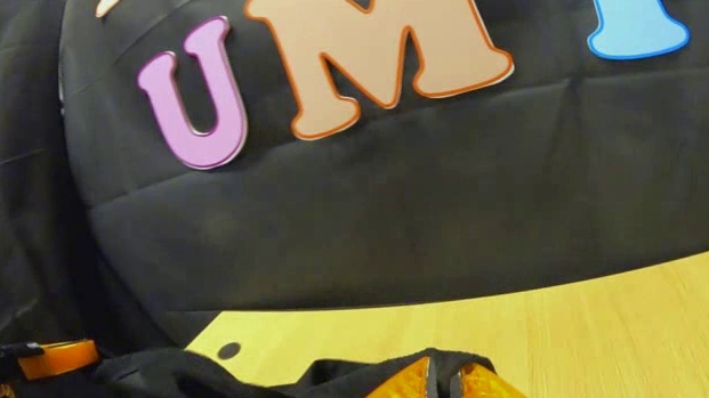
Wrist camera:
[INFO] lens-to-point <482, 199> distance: 21.4 in
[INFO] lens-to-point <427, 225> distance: 23.3 in
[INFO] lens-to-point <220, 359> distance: 24.4 in
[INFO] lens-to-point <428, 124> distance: 21.0 in
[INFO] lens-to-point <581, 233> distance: 19.8 in
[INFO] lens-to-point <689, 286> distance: 14.3 in
